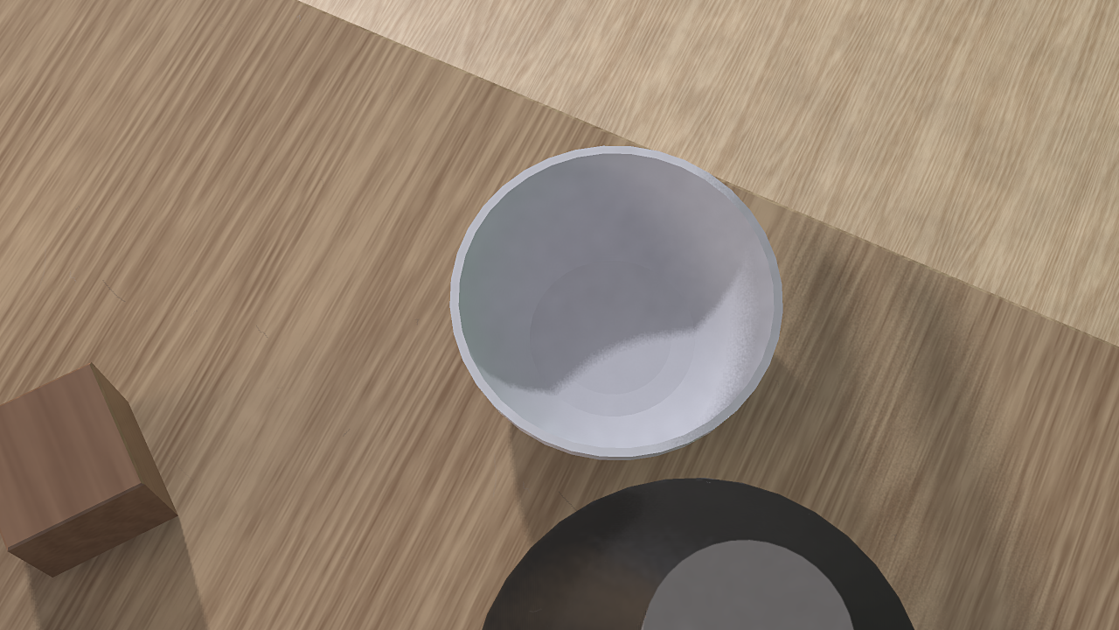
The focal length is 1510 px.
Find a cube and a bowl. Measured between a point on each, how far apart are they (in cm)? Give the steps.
Cube: at (75, 473), depth ≈ 49.0 cm
Bowl: at (615, 302), depth ≈ 55.7 cm
Offset across the image ≈ 18.7 cm
Depth offset = 55.7 − 49.0 = 6.7 cm
Distance = √(offset across the image² + depth offset²) = √(18.7² + 6.7²) = 19.9 cm
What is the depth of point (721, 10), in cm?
156.5
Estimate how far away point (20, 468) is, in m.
0.491
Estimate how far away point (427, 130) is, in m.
0.586
